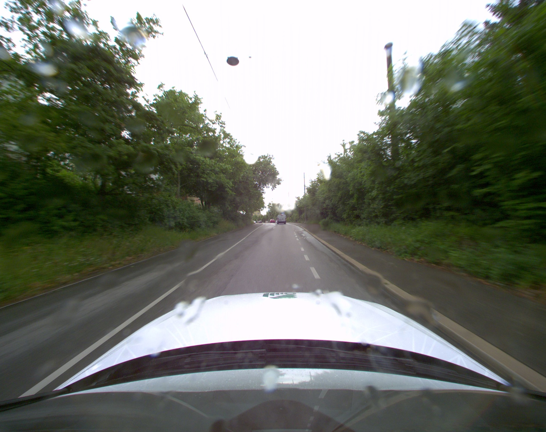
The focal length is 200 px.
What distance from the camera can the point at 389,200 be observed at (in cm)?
902

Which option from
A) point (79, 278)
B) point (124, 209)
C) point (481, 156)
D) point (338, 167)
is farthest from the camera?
point (338, 167)

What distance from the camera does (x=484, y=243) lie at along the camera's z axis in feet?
14.4

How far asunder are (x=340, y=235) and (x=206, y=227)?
11.9 m

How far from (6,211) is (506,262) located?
42.3ft

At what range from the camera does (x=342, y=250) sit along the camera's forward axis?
8290mm

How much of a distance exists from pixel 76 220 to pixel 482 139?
13409 mm

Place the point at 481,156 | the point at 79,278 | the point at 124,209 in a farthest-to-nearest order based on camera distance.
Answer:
the point at 124,209, the point at 79,278, the point at 481,156

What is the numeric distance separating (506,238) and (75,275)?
1108 centimetres

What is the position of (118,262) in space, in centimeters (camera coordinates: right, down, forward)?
(-597, 176, 769)

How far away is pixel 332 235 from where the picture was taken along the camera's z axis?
13.9 metres

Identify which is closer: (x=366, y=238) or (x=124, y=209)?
(x=366, y=238)

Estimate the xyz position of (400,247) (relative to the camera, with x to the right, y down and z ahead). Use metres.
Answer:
(4.10, 1.07, 6.79)

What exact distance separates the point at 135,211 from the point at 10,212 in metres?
4.92

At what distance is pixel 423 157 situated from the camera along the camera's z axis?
615 cm

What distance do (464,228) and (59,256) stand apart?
11780 mm

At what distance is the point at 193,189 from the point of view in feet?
75.1

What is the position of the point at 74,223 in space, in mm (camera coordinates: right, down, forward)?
(-7087, 315, 7165)

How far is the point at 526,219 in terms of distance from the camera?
13.2 feet

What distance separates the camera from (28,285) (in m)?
4.91

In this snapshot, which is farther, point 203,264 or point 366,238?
point 366,238

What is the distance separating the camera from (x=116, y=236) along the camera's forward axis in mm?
9538
